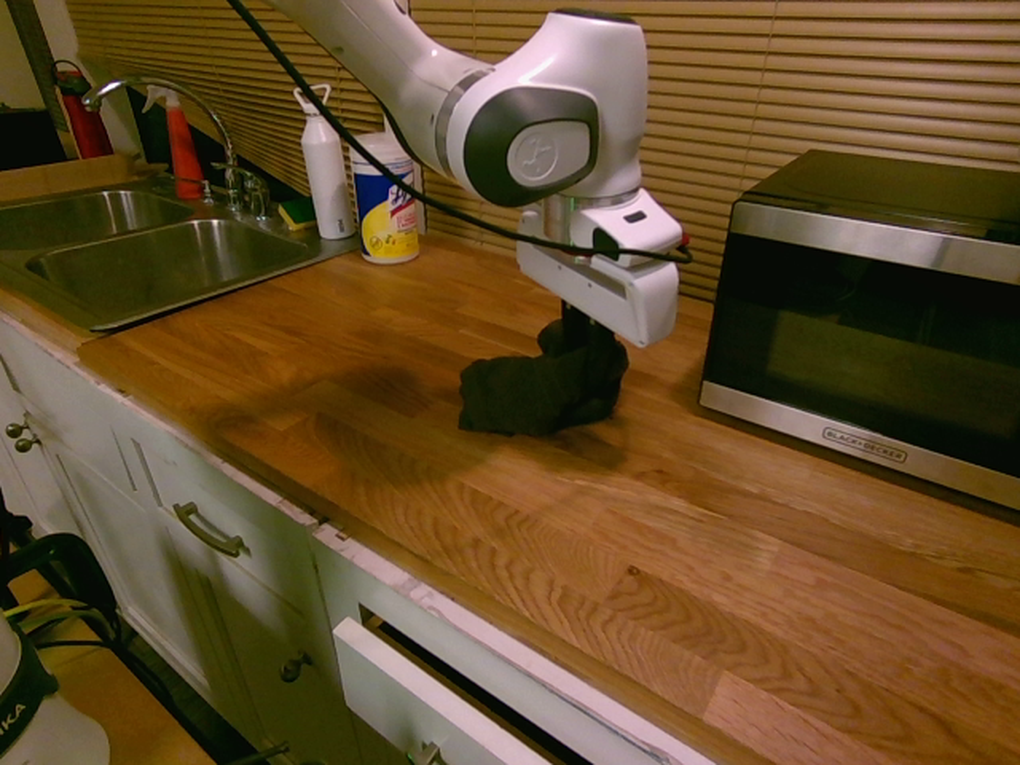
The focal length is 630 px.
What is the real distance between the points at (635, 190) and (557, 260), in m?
0.112
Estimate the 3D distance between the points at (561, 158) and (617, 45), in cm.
9.0
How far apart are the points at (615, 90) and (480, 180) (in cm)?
12.4
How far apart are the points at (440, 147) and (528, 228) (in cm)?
17.6
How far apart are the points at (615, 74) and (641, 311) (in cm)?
18.1
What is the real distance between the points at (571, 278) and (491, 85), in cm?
20.8
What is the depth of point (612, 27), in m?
0.451
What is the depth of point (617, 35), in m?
0.454
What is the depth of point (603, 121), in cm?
47.9
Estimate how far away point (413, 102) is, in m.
0.504
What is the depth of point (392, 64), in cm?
49.1
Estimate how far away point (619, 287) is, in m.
0.549
